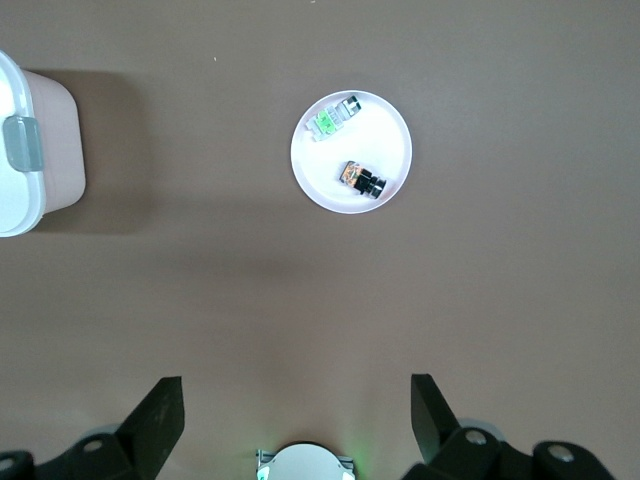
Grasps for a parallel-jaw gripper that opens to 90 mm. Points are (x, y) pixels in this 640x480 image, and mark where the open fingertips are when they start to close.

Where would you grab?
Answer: [[335, 82], [341, 141]]

